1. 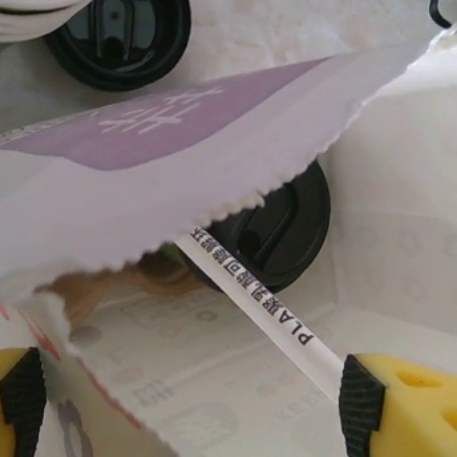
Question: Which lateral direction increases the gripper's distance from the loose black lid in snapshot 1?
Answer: right

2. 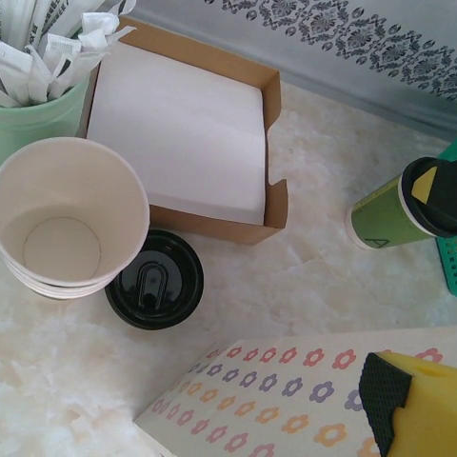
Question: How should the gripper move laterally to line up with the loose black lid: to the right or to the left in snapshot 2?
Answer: left

